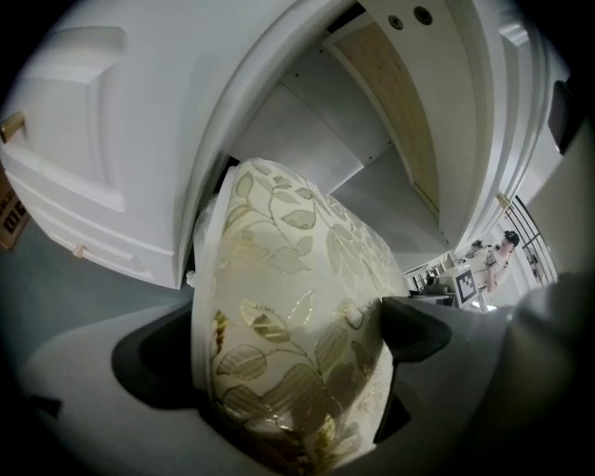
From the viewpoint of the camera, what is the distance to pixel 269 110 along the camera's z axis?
43.8 centimetres

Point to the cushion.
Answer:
[289,345]

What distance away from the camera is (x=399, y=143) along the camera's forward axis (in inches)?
12.32

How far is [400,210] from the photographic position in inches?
19.64

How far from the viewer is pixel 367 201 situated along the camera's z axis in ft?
2.080

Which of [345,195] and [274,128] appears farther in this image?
[345,195]

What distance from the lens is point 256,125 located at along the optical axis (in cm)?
48.1

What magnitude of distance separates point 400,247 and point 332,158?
1.700ft

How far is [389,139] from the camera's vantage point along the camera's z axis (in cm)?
55.4

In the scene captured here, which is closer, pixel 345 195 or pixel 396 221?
pixel 396 221

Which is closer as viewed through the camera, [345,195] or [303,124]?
[303,124]

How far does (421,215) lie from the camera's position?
0.423m

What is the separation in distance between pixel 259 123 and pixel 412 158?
56.8 cm

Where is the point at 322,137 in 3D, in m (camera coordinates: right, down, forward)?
(0.112, -0.445, 0.551)

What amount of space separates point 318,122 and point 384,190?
42.2cm

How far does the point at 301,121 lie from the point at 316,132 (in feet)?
0.270

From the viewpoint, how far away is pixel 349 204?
0.711 meters

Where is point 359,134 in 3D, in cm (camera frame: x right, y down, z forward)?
(28.7, -47.2, 53.8)
